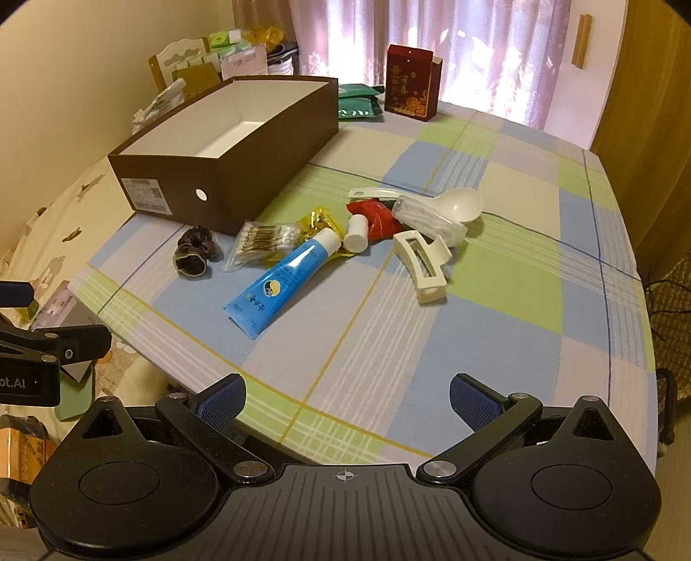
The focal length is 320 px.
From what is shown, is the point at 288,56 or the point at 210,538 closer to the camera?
the point at 210,538

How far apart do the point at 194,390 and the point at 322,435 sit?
125mm

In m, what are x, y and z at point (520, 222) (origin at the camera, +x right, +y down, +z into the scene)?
(0.260, -0.108, 0.415)

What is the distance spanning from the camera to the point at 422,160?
51.1 cm

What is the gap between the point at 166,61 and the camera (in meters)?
1.027

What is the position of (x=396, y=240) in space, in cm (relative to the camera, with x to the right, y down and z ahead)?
(5.8, -6.2, 35.5)

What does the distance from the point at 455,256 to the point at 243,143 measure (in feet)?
0.940

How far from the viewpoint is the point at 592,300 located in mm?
327

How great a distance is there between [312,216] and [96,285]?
0.315 metres

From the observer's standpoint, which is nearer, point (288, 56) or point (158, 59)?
point (158, 59)

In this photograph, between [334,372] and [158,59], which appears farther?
[158,59]

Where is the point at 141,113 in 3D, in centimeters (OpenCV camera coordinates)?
(-78.1, -69.8, 90.2)

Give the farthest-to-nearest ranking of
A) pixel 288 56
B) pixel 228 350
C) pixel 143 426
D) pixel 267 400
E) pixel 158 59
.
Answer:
pixel 288 56 > pixel 158 59 > pixel 228 350 > pixel 267 400 > pixel 143 426

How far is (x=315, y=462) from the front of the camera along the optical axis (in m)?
0.232

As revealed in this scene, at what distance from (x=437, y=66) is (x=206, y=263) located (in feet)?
1.940

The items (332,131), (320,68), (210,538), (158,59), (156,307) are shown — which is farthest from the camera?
(320,68)

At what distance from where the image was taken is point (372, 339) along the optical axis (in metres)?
0.303

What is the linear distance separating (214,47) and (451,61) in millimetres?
1188

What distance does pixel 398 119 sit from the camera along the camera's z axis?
61.8cm

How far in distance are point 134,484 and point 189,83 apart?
1.472 m

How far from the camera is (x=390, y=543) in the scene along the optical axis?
0.038m

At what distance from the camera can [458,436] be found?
0.242 m

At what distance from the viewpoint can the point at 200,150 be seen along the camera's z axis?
54.8 cm
